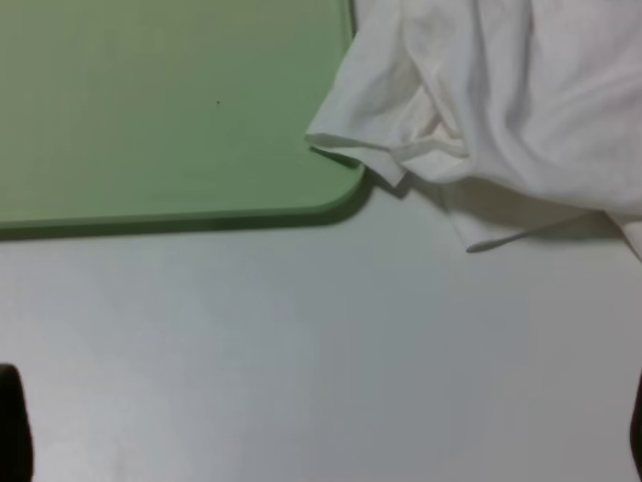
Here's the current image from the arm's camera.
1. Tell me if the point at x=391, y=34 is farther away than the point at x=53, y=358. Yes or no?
yes
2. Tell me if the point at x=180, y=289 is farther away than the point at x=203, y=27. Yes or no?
no
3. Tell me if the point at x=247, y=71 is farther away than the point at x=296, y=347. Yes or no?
yes
